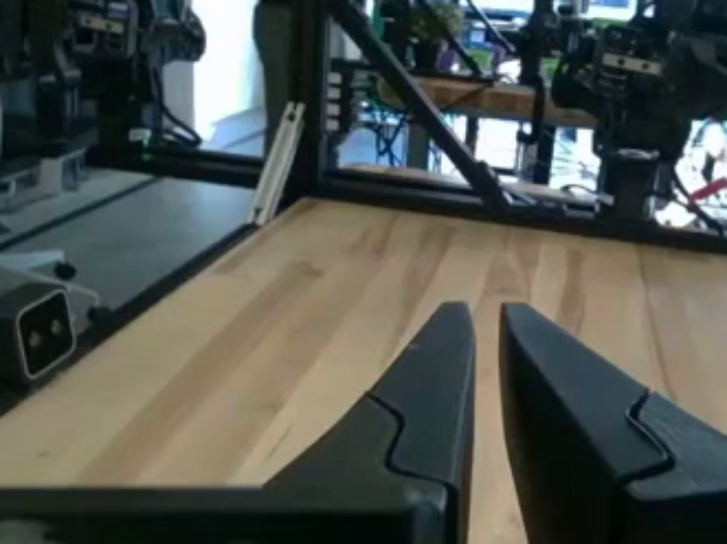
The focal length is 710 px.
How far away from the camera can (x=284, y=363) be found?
1.594 ft

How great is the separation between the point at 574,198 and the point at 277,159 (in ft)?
1.108

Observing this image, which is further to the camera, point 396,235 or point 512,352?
point 396,235

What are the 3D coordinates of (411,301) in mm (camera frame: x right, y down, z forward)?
(41, 23, 583)

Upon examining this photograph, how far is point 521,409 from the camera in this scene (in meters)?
0.091

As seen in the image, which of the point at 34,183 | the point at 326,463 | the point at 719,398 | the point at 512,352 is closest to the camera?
the point at 326,463

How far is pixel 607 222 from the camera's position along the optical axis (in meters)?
0.748

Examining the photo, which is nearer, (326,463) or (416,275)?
(326,463)

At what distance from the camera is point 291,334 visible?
522 millimetres

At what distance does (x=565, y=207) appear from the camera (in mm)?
786

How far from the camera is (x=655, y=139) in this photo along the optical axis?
701mm

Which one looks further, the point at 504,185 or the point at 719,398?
the point at 504,185

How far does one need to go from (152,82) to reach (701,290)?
25.84 inches

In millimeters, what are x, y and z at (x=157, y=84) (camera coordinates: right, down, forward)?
(-246, -227, 875)

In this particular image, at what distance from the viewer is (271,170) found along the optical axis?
0.759 m

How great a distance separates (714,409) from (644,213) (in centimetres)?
34.2

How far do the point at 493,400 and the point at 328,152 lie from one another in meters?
0.468

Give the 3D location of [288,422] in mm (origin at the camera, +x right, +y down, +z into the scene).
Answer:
(-41, 85, 423)

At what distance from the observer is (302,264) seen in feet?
2.108

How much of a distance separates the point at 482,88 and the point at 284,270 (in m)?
1.239

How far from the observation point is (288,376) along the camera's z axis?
18.44 inches

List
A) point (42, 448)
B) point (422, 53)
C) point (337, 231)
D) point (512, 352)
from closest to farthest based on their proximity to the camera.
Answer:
point (512, 352) < point (42, 448) < point (337, 231) < point (422, 53)

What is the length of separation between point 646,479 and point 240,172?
83.2 centimetres
